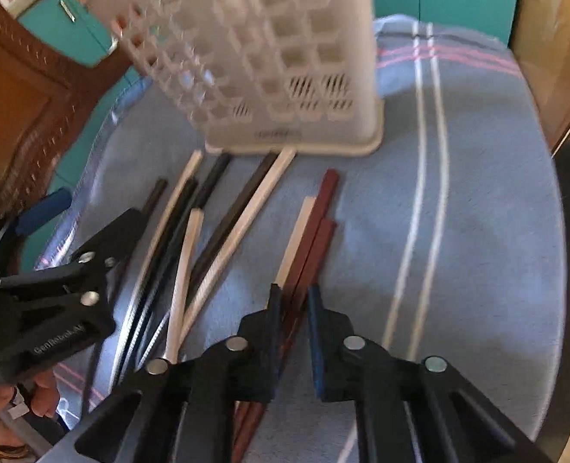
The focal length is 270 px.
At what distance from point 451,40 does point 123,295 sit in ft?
1.084

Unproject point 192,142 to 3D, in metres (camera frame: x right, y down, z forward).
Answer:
(-0.076, -0.072, 0.200)

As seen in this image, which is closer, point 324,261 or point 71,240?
point 324,261

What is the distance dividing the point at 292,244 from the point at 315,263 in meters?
0.018

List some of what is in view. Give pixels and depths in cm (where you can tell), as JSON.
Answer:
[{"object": "holder", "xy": [282, 61]}, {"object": "dark red chopsticks", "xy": [313, 229], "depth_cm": 13.7}]

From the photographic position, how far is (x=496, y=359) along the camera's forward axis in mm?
80

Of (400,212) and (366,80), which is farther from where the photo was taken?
(400,212)

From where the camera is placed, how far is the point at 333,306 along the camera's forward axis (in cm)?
12.2

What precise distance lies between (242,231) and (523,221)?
15.7cm

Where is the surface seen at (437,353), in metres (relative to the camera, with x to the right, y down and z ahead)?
(0.067, 0.055, 0.095)

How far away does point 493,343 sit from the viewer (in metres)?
0.084

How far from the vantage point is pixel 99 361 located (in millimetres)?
152

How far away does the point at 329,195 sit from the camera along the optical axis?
142mm

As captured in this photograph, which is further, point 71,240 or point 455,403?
point 71,240

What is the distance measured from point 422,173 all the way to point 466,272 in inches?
2.26

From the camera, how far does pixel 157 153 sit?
0.208 metres

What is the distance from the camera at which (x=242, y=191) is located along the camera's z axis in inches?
6.47

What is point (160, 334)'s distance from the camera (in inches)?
5.74
